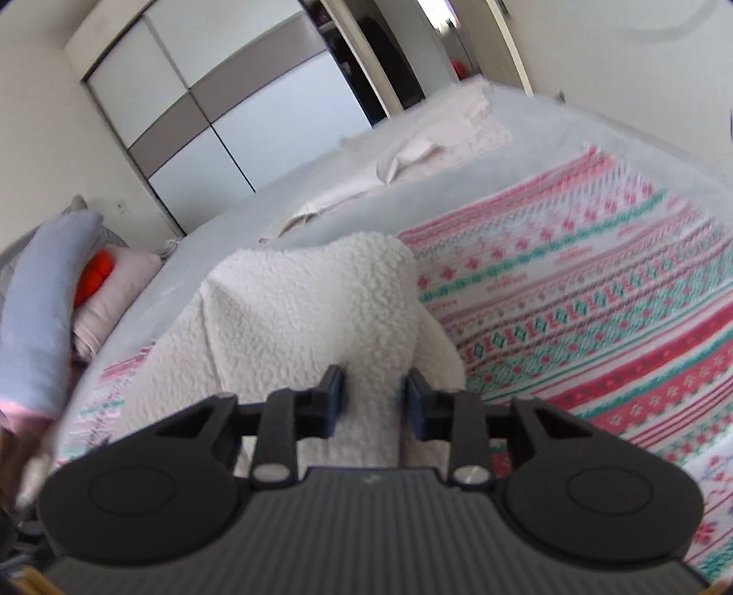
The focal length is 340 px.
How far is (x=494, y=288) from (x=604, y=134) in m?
0.34

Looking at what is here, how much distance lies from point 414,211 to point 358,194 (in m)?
0.18

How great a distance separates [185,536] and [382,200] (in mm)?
575

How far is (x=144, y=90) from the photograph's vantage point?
1564 mm

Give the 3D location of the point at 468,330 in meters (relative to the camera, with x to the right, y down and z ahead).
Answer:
(0.079, 0.029, 0.266)

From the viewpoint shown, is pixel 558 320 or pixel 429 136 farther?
pixel 429 136

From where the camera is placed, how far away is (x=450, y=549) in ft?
0.13

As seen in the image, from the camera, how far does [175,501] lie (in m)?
0.04

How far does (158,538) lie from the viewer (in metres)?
0.03

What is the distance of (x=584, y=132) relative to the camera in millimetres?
408

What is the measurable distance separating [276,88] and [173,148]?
2.735 feet

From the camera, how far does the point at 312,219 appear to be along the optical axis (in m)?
0.67

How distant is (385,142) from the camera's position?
83.0 centimetres

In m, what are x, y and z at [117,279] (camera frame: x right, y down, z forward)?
(-0.973, -0.059, 1.046)

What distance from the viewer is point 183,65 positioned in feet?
4.90

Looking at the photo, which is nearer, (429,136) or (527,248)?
(527,248)

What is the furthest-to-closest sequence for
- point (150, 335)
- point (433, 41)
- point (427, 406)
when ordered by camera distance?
point (433, 41)
point (150, 335)
point (427, 406)

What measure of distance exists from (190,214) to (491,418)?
2.56 meters

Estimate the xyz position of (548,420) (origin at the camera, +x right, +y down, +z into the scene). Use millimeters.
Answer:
(47, 33, 76)

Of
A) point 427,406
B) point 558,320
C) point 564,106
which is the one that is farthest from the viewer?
point 564,106

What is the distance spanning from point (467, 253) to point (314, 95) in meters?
1.76

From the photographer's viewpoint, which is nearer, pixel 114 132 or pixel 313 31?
pixel 313 31

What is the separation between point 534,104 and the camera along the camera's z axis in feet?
1.93
